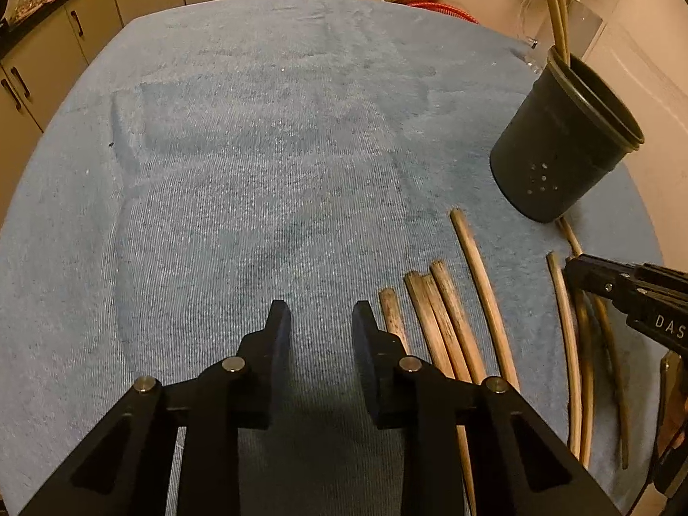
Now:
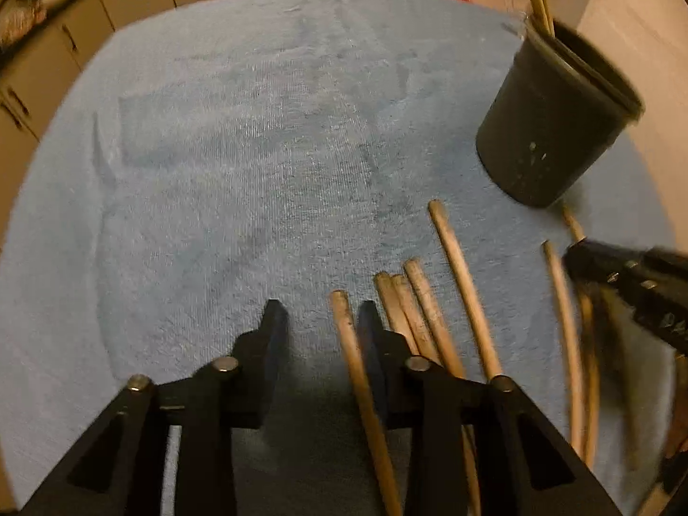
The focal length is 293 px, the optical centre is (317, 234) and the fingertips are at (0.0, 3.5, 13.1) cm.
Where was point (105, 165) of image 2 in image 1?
[127, 148]
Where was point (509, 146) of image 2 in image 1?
[522, 164]
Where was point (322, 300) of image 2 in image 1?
[357, 296]
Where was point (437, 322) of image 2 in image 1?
[461, 319]
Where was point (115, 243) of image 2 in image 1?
[137, 230]
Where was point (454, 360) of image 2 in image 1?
[475, 354]
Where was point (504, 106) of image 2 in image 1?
[520, 128]
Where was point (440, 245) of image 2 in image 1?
[461, 250]
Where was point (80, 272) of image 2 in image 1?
[95, 260]
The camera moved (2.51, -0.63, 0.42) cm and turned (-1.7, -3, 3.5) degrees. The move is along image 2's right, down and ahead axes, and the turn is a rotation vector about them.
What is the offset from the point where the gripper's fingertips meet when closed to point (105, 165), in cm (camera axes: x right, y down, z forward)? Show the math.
Same point in image 1: (127, 148)
Lens distortion: too large to triangulate
Estimated depth: about 16.4 cm
Right of the camera: about -15.1 cm
Down from the camera: about -5.0 cm
From the fingertips = (right, down, depth) - fingertips = (-15.1, -5.0, 16.4) - (0.0, 3.5, 13.1) = (-15.1, -8.5, 3.3) cm
Between the fingers? no
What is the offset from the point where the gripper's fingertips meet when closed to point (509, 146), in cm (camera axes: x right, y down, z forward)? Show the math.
Same point in image 1: (522, 164)
Lens distortion: too large to triangulate
Estimated depth: about 13.2 cm
Right of the camera: about 10.7 cm
Down from the camera: about -4.9 cm
From the fingertips = (right, down, depth) - fingertips = (10.7, -4.9, 13.2) - (0.0, 3.5, 13.1) = (10.7, -8.4, 0.1) cm
Between the fingers? no
